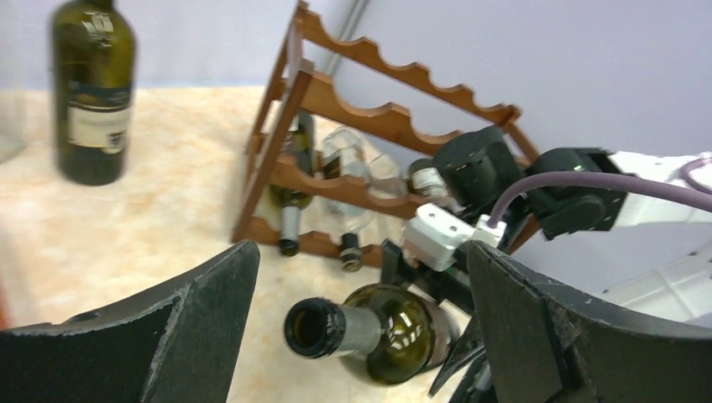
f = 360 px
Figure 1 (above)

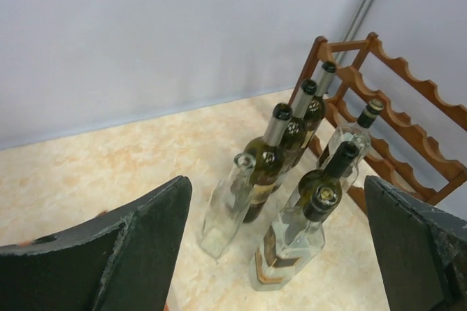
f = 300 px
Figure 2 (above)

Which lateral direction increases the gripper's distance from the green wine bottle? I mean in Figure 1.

right

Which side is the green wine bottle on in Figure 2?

right

